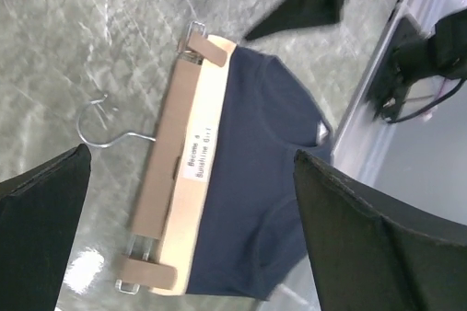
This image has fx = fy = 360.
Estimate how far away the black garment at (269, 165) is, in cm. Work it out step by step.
Physical size ≈ 27.7 cm
Endpoints: (245, 295), (288, 69)
Size in pixels = √((288 - 245)² + (295 - 69)²) = 230 px
Depth = focal length · physical size / size in pixels = 360 · 27.7 / 230 = 43.4 cm
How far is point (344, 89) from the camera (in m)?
0.530
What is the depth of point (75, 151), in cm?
13.9
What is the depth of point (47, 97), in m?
0.336
